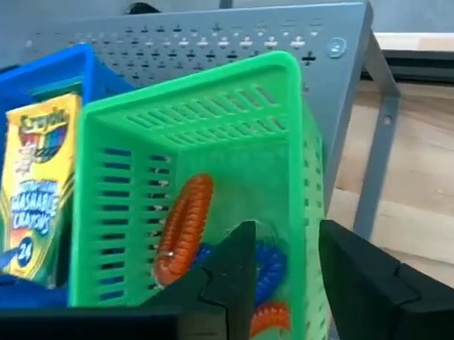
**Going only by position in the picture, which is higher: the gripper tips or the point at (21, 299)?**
The gripper tips

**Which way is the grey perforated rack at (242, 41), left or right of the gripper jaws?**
Left

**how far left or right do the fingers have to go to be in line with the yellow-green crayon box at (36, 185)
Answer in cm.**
Left: 13.1cm

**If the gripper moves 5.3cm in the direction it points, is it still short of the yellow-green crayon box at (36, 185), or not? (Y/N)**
Y

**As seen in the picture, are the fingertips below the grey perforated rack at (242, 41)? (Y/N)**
Y

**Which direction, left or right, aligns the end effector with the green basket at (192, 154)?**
Left

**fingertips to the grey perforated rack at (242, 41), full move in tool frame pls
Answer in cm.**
Left: 2.1cm, up: 6.4cm, forward: 10.7cm

